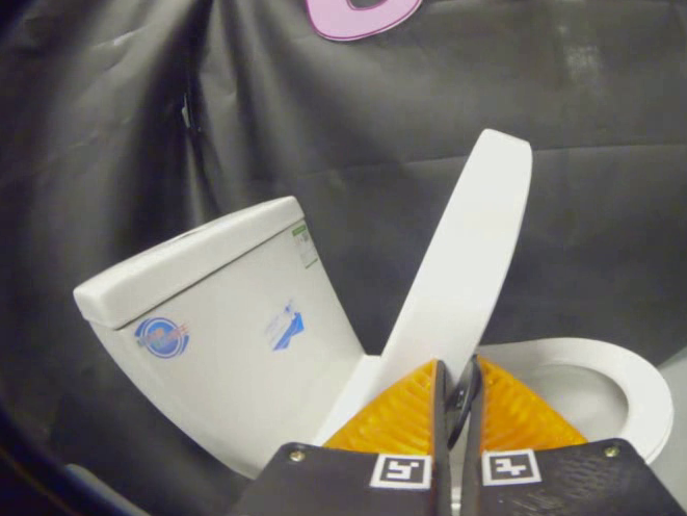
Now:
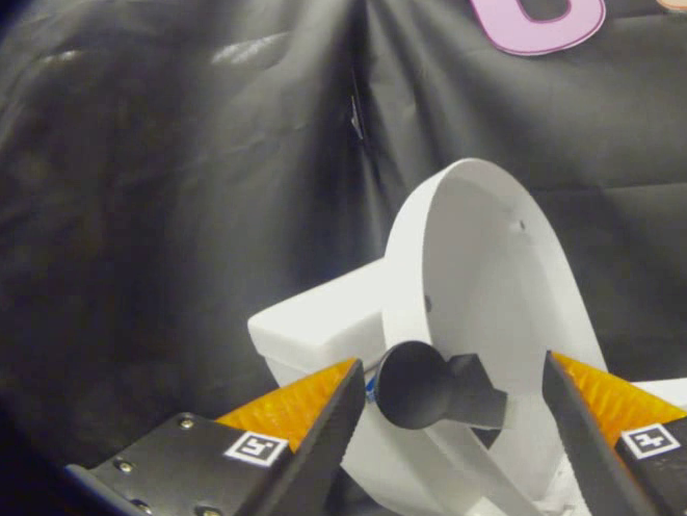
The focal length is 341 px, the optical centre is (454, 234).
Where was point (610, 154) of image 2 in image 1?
[408, 131]
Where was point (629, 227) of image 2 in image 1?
[428, 200]
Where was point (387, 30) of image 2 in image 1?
[226, 22]
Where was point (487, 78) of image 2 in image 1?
[303, 64]
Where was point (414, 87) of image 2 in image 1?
[238, 76]
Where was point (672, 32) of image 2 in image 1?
[490, 13]
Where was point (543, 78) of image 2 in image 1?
[356, 61]
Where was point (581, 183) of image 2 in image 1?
[381, 160]
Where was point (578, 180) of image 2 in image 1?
[378, 157]
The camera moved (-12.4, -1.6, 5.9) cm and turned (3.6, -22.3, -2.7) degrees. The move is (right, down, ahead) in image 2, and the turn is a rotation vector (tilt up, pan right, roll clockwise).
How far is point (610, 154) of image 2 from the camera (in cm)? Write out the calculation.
In image 1: (408, 131)
Lens distortion: too large to triangulate
Depth ≈ 58.7 cm
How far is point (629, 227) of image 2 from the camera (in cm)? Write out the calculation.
In image 1: (428, 200)
Lens distortion: too large to triangulate
Depth ≈ 60.3 cm
